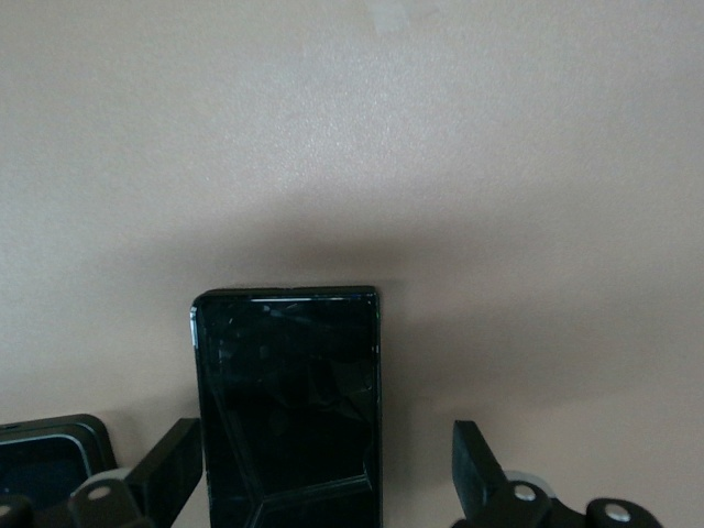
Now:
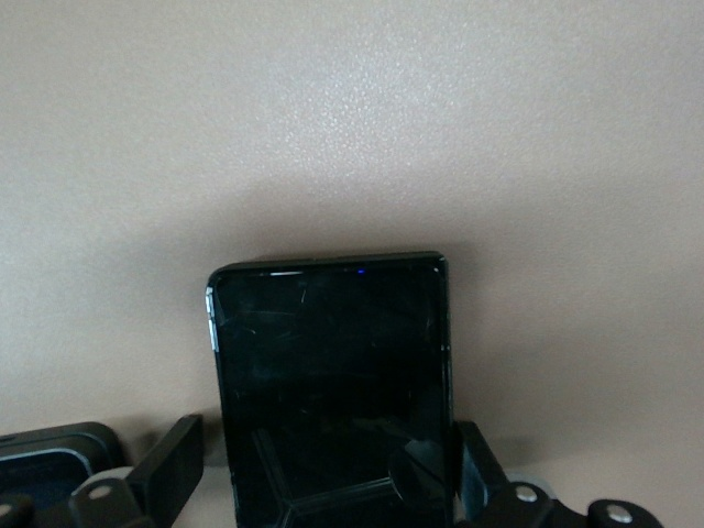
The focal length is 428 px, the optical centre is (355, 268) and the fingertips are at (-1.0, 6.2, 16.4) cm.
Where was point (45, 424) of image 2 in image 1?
[46, 414]
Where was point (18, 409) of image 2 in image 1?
[23, 402]
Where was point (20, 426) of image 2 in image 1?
[24, 416]
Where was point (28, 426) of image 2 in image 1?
[31, 416]
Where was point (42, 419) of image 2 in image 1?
[43, 410]
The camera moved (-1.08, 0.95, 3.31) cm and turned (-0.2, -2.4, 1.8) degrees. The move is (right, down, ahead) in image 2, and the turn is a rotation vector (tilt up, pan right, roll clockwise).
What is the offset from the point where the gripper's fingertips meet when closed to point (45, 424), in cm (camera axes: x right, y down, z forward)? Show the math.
Match in image 1: (46, 414)
Lens distortion: small
Without the rotation = (46, 414) rotated by (0.2, 2.4, -1.8) degrees = (77, 417)
Disparity in x = 77 - 45 = 32 px
Pixels from centre = 77 - 355 = -278 px
Depth = (focal length * move right - pixels from centre * move ahead) / disparity = (428 * (-1.08) - (-278) * 3.31) / 32 = (-462.24 - (-920.18)) / 32 = 457.94 / 32 = 14.3 cm
Right of the camera: about -10.5 cm
Down from the camera: about 5.3 cm
Offset = (right, down, depth) - fingertips = (-10.5, 5.3, 14.3) - (-1.0, 6.2, 16.4) = (-9.5, -0.9, -2.1) cm
If I closed now, would that point be between the fingertips? no
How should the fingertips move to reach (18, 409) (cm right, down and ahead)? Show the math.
Match in image 1: (23, 402)
Lens distortion: small
Without the rotation = (23, 402) rotated by (0.2, 2.4, -1.8) degrees = (55, 406)
Disparity in x = 55 - 18 = 37 px
Pixels from centre = 55 - 355 = -300 px
Depth = (focal length * move right - pixels from centre * move ahead) / disparity = (428 * (-1.08) - (-300) * 3.31) / 37 = (-462.24 - (-993)) / 37 = 530.76 / 37 = 14.3 cm
Right of the camera: about -11.4 cm
Down from the camera: about 4.8 cm
Offset = (right, down, depth) - fingertips = (-11.4, 4.8, 14.3) - (-1.0, 6.2, 16.4) = (-10.4, -1.4, -2.1) cm
If I closed now, would that point be between the fingertips? no
